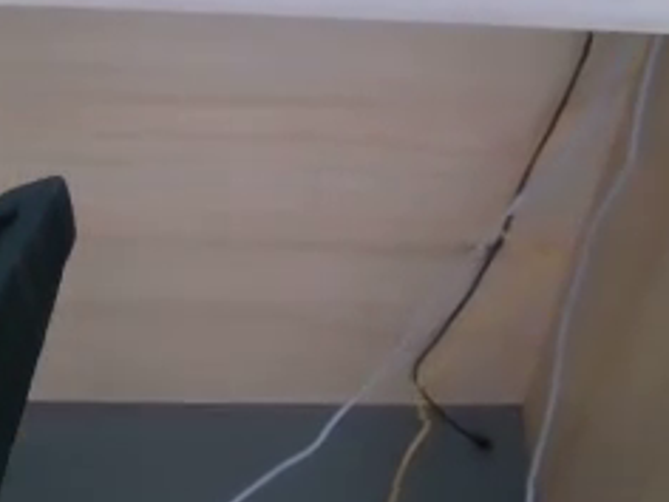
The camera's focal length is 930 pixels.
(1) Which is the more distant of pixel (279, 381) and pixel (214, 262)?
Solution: I'd go with pixel (279, 381).
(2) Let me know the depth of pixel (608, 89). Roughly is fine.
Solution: That's 876 millimeters.
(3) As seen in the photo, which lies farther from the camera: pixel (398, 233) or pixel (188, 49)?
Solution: Pixel (398, 233) lies farther out.
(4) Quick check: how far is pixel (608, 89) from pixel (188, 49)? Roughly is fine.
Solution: Around 391 millimeters, point to point.
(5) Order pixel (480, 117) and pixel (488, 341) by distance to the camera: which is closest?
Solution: Pixel (480, 117), I think.
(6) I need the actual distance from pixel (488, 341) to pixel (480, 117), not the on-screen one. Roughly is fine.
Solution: About 353 millimeters.
